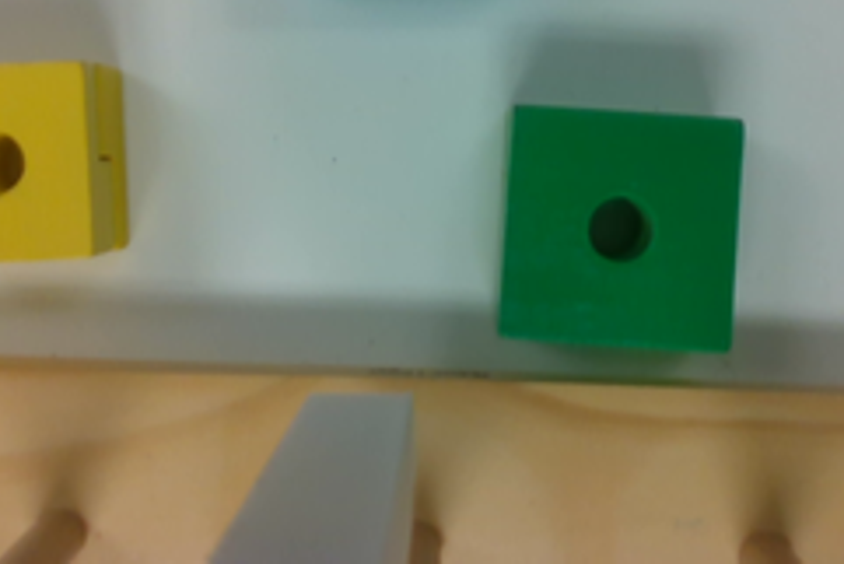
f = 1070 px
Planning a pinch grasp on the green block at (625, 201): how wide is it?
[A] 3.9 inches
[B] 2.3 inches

B

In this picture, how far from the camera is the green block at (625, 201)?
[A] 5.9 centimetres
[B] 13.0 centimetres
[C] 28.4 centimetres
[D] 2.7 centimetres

C

